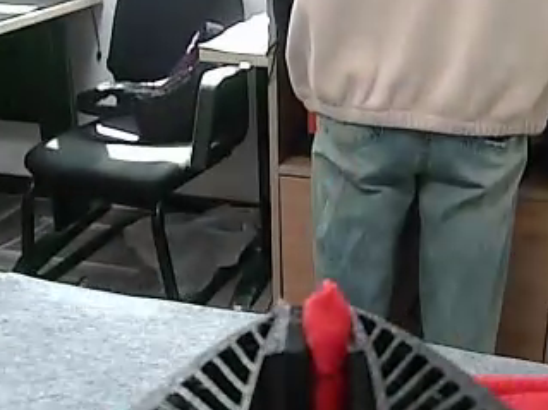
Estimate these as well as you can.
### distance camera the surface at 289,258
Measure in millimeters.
Roughly 1457 mm.

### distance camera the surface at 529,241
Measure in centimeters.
Roughly 130.0 cm.

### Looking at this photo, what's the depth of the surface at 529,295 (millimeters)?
Roughly 1347 mm.

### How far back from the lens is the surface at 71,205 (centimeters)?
Roughly 245.0 cm.

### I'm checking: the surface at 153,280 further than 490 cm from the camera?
No.

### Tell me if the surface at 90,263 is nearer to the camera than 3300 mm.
Yes.

